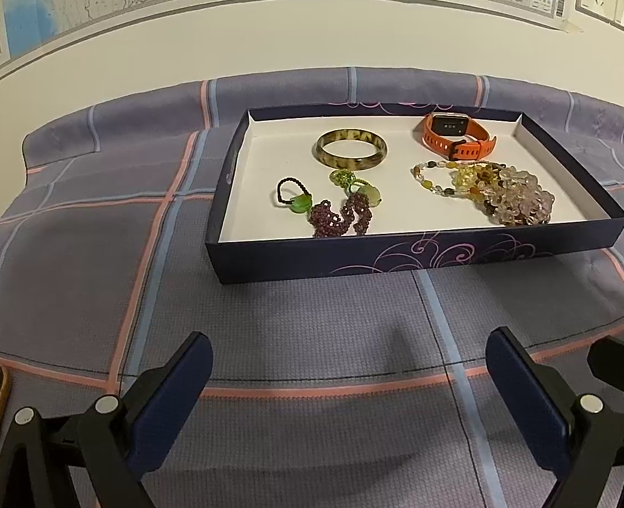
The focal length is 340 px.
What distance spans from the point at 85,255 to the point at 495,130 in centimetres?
40.6

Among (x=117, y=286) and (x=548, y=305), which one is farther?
(x=117, y=286)

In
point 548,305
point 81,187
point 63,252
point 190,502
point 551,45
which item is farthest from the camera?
point 551,45

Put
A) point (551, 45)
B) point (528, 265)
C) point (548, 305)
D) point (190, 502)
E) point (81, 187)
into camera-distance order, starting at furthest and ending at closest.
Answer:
point (551, 45) > point (81, 187) > point (528, 265) > point (548, 305) > point (190, 502)

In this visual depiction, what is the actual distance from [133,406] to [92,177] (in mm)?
302

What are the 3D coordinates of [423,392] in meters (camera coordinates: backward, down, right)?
(-0.141, 0.065, 0.050)

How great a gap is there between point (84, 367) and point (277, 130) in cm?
26.0

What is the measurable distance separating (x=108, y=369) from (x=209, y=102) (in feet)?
1.02

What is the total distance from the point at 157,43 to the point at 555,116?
54.9 cm

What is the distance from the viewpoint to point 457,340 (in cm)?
15.8

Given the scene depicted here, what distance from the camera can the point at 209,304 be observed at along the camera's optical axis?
182mm

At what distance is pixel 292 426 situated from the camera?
13.4cm

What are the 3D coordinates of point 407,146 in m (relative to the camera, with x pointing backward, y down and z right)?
(-0.292, -0.099, 0.088)

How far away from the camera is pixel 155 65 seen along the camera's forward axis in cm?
33.7

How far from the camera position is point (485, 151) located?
10.68 inches

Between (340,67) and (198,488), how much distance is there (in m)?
0.41

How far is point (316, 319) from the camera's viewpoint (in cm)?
17.4

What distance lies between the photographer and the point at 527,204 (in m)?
0.20

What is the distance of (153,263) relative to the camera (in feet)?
0.67

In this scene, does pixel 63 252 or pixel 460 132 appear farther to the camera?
pixel 460 132

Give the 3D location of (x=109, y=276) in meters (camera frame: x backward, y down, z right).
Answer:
(-0.197, 0.016, -0.136)

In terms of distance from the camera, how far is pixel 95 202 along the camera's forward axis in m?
0.25

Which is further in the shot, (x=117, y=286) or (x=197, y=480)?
(x=117, y=286)
